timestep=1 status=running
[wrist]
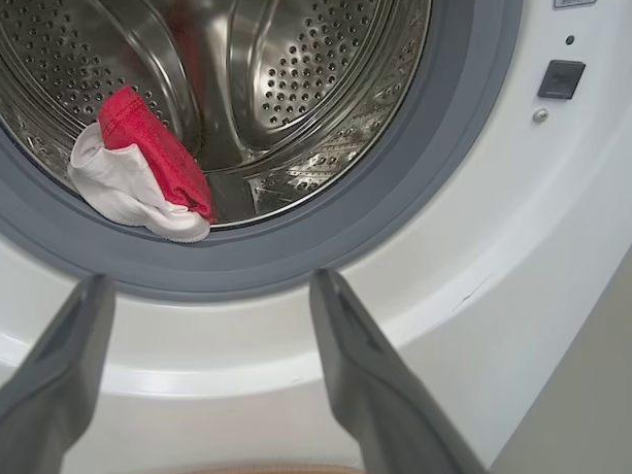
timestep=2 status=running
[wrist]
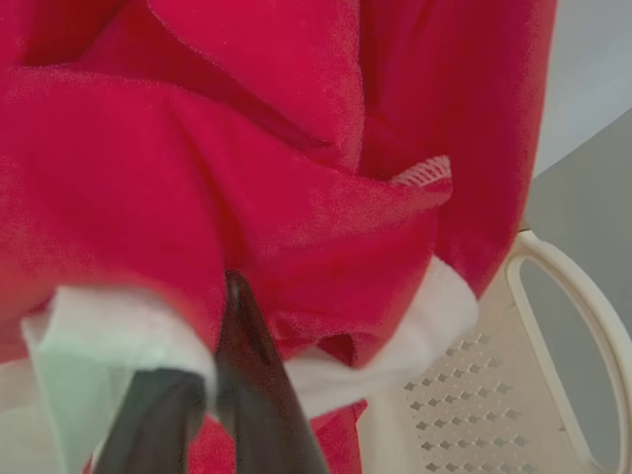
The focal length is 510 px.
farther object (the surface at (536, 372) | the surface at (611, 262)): the surface at (611, 262)
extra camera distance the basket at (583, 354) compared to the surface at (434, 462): 0.137 meters
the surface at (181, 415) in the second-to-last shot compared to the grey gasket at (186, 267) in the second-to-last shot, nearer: the grey gasket at (186, 267) in the second-to-last shot
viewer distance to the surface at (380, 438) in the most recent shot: 0.322 meters
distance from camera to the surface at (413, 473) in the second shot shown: 0.297 meters
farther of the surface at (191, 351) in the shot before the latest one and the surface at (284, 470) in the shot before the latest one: the surface at (284, 470) in the shot before the latest one
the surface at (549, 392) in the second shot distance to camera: 0.242 meters
